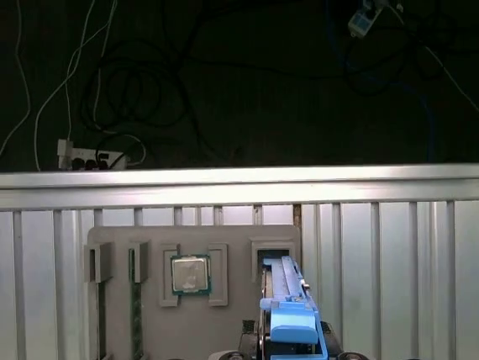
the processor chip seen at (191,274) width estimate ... 36 millimeters
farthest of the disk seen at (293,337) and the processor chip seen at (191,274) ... the processor chip
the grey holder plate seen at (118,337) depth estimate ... 321 millimeters
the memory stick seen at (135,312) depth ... 312 millimeters
